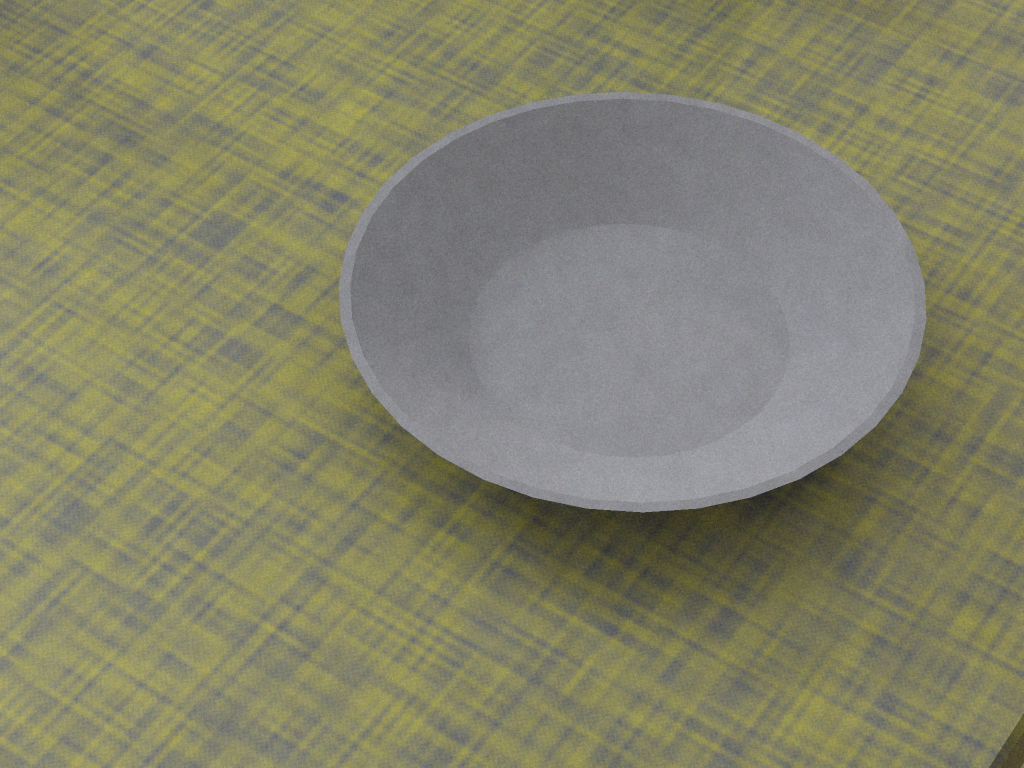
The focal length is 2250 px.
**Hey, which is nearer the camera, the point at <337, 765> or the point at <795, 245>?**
Between the point at <795, 245> and the point at <337, 765>, the nearer to the camera turns out to be the point at <337, 765>.

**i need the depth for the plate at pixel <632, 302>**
Measured from the camera, the plate at pixel <632, 302> is 24.2 in away.

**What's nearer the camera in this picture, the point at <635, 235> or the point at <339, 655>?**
Comparing how far the point at <635, 235> and the point at <339, 655> are from the camera, the nearer is the point at <339, 655>.

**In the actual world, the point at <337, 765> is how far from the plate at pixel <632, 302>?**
As the crow flies, the point at <337, 765> to the plate at pixel <632, 302> is 6.4 in.

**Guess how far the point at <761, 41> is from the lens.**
From the viewpoint of this photo, the point at <761, 41> is 27.4 in away.

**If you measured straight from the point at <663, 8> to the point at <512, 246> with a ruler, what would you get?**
As the crow flies, the point at <663, 8> to the point at <512, 246> is 4.8 in.

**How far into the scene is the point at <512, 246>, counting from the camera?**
The point at <512, 246> is at a depth of 24.7 in.

